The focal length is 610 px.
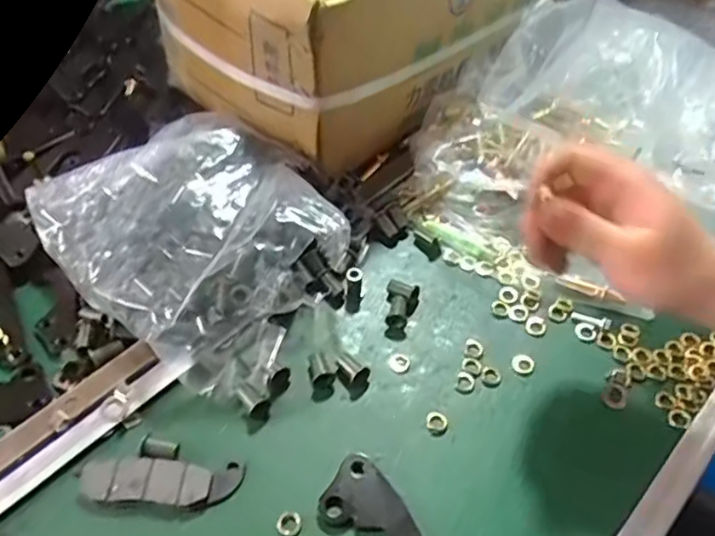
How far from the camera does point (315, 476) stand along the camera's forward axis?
349 millimetres

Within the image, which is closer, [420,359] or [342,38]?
[420,359]

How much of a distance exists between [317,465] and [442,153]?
0.246 metres

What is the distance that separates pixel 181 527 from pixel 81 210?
23.0 centimetres

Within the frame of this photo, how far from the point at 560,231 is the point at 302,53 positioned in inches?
8.41

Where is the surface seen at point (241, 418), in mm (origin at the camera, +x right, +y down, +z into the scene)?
(-70, 91, 371)

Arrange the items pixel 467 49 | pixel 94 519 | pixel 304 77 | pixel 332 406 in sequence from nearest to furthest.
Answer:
1. pixel 94 519
2. pixel 332 406
3. pixel 304 77
4. pixel 467 49

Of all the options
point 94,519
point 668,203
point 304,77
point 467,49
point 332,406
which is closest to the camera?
point 668,203

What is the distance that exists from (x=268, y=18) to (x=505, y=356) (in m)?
0.272

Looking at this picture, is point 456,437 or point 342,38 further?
point 342,38

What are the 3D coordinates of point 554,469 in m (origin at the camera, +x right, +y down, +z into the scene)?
(0.114, 0.116, 0.354)

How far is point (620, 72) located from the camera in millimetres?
518

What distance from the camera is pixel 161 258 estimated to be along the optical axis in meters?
0.398

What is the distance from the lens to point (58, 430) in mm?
360

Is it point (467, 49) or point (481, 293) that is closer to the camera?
point (481, 293)

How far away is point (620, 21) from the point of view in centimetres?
44.4

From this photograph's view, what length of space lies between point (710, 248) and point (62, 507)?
0.363 metres

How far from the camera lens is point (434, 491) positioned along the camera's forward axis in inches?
13.48

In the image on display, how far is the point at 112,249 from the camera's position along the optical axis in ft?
1.334

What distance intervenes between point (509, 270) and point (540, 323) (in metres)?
0.048

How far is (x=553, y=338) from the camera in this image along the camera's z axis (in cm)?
40.6

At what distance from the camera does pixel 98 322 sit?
1.366 ft

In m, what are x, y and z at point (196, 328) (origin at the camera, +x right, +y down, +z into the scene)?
(-0.105, 0.040, 0.399)
